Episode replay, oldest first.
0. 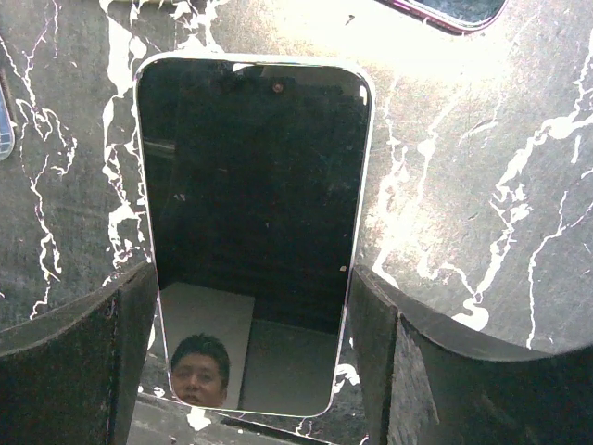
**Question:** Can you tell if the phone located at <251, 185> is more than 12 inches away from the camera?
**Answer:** no

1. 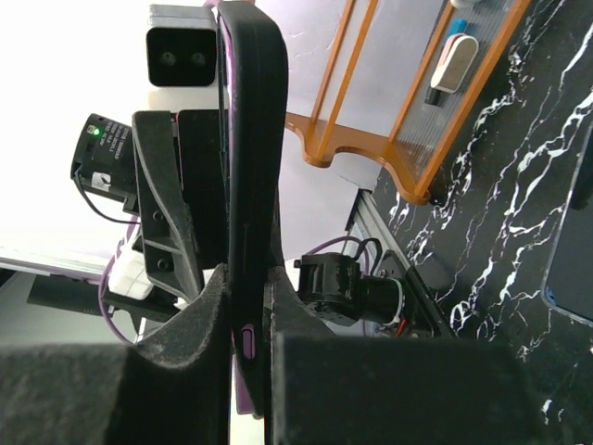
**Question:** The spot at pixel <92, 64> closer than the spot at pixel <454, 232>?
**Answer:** no

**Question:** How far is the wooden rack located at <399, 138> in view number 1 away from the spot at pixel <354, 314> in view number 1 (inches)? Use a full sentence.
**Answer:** A straight line from the wooden rack located at <399, 138> in view number 1 to the spot at pixel <354, 314> in view number 1 would be 12.0 inches long.

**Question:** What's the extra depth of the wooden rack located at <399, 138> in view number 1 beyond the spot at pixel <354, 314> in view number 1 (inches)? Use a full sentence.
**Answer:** The range offset of the wooden rack located at <399, 138> in view number 1 beyond the spot at pixel <354, 314> in view number 1 is 5.8 inches.

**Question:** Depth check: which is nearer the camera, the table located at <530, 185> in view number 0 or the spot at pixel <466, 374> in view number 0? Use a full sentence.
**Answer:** In the comparison between the table located at <530, 185> in view number 0 and the spot at pixel <466, 374> in view number 0, the closer to the camera is the spot at pixel <466, 374> in view number 0.

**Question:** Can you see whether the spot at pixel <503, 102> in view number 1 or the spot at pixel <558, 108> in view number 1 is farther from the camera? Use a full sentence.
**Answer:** Seen from the camera, of the spot at pixel <503, 102> in view number 1 and the spot at pixel <558, 108> in view number 1 the further one is the spot at pixel <503, 102> in view number 1.

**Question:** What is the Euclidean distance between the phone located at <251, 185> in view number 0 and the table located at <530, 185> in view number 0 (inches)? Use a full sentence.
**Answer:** The distance separating the phone located at <251, 185> in view number 0 and the table located at <530, 185> in view number 0 is roughly 5.1 inches.

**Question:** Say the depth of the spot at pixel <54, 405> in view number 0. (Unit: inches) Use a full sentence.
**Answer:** The camera is separated from the spot at pixel <54, 405> in view number 0 by 2.9 inches.

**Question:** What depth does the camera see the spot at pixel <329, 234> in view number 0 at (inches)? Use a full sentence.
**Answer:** The estimated depth of the spot at pixel <329, 234> in view number 0 from the camera is 5.6 inches.

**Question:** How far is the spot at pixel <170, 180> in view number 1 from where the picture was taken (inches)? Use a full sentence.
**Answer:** The depth at the spot at pixel <170, 180> in view number 1 is 8.4 inches.

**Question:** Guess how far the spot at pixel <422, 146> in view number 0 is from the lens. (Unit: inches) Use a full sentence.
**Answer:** The range from the camera to the spot at pixel <422, 146> in view number 0 is 7.2 inches.

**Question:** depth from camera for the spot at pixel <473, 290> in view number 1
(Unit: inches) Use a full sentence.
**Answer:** The z-distance from the camera to the spot at pixel <473, 290> in view number 1 is 16.7 inches.

